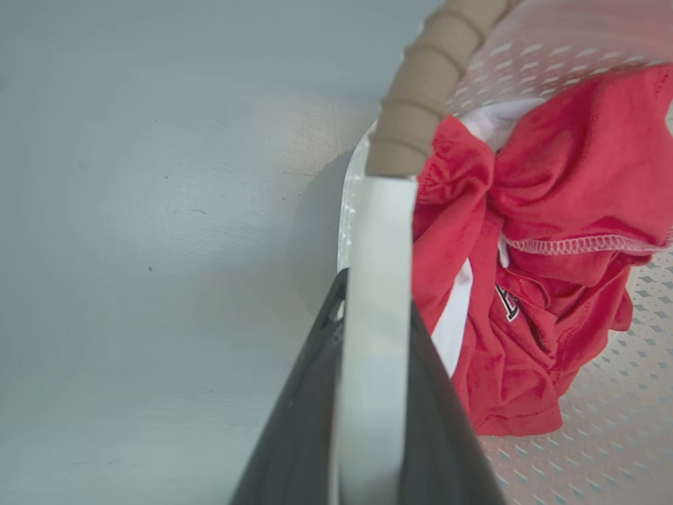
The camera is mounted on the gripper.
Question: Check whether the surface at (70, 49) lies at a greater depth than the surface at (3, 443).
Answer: no

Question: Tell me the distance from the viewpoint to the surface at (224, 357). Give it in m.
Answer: 0.206

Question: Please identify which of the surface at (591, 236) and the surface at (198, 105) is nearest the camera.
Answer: surface at (591, 236)

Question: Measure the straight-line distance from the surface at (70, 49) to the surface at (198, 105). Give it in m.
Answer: 0.061

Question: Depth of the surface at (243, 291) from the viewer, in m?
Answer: 0.201

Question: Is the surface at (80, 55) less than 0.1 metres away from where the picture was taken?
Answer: no

